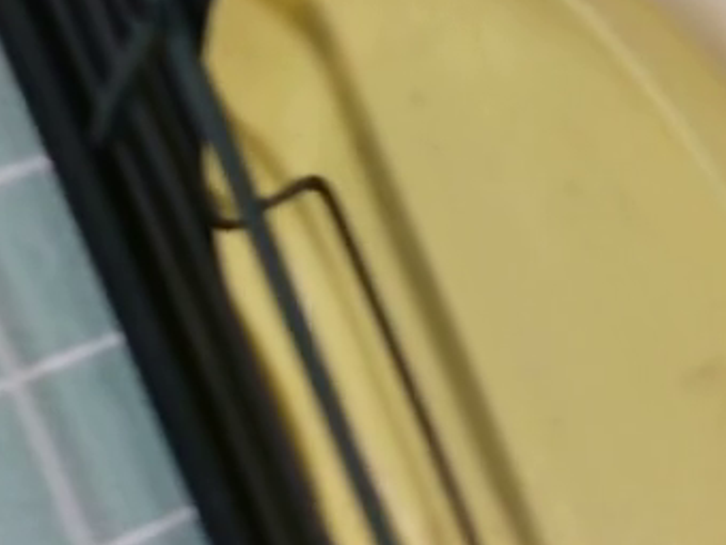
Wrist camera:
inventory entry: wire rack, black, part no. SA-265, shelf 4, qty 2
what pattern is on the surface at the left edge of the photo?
it has a grid of pale lines on a blue-green background, like tiles.
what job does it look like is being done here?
probably loading or unloading a dish rack
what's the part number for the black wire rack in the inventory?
the part number is SA-265.
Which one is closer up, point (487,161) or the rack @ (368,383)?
point (487,161)
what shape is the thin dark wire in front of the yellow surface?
long and straight with a bend near the top
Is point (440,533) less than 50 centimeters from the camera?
yes
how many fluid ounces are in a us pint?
16 fluid ounces
